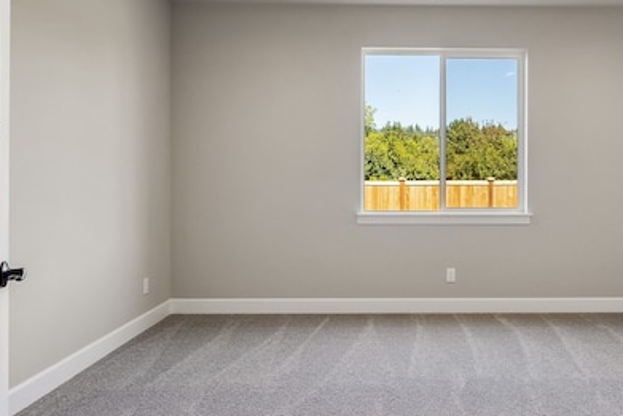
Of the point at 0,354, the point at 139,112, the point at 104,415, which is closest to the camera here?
the point at 0,354

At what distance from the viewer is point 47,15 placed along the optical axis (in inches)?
121

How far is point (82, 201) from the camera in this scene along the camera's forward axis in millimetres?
3458

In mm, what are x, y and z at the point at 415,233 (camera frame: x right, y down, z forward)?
(892, 217, 4582)

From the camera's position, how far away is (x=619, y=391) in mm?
2736

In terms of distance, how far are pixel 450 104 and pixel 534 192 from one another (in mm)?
1050

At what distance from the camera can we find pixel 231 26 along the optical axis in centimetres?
467

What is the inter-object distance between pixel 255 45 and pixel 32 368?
2.90m

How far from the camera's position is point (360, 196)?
463cm

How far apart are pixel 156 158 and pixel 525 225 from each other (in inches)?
121

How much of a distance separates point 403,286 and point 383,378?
5.16 feet

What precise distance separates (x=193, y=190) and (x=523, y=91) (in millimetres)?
2946

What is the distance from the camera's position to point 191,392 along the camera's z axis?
3021 millimetres

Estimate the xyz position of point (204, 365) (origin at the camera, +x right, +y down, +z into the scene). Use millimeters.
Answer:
(-627, 952, 3452)

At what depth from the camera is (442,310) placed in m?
4.54

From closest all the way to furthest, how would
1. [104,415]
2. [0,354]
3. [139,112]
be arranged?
1. [0,354]
2. [104,415]
3. [139,112]

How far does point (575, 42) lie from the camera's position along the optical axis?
4.34 metres

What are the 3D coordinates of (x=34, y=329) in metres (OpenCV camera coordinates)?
(-1.38, 0.61, 3.01)

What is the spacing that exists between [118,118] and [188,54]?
3.62 feet

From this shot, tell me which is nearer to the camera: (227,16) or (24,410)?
(24,410)

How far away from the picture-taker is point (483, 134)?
4566 mm

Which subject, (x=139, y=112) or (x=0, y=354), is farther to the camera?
(x=139, y=112)

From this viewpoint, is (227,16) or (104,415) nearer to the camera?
(104,415)
